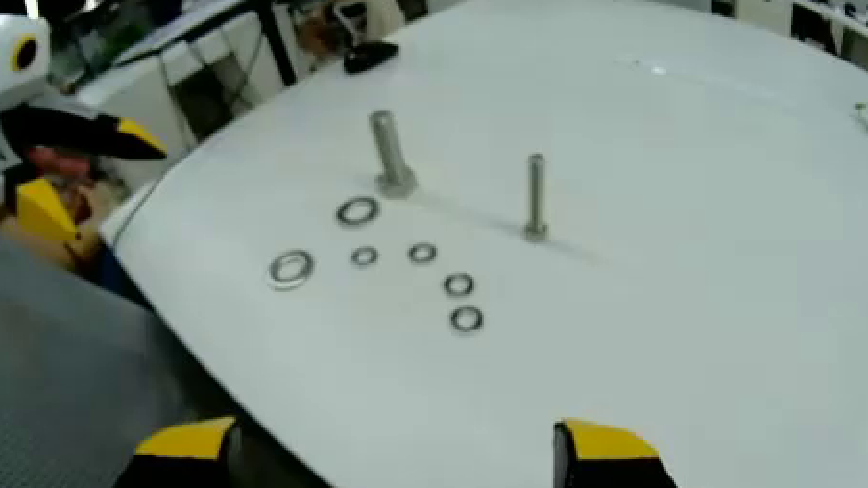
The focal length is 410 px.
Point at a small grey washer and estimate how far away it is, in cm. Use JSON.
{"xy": [360, 210], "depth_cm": 33.2}
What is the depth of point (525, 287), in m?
0.236
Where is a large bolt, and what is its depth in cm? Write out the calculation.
Location: (394, 183)
Endpoints: (389, 112), (397, 197)
Size in pixels = √((397 − 389)² + (197 − 112)²) = 85 px
Physical size ≈ 7.0 cm
Depth = focal length × physical size ÷ size in pixels = 410 × 7.0 ÷ 85 = 33.8 cm
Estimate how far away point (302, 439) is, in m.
0.197
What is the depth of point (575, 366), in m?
0.190
